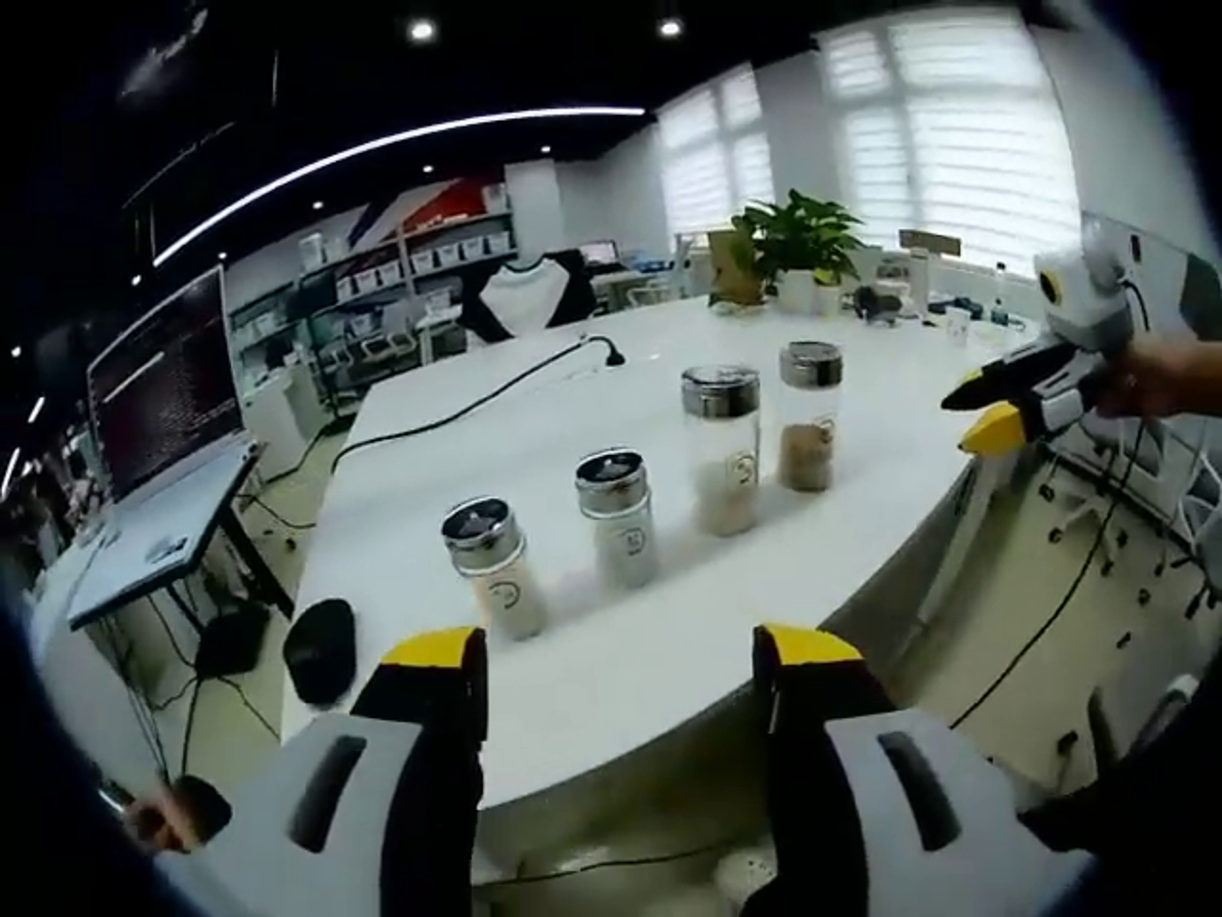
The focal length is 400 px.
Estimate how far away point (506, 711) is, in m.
0.183
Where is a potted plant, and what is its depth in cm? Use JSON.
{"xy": [799, 247], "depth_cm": 89.8}
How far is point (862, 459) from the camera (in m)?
0.337
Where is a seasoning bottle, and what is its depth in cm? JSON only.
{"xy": [718, 392], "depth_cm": 22.2}
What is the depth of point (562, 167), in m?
4.340
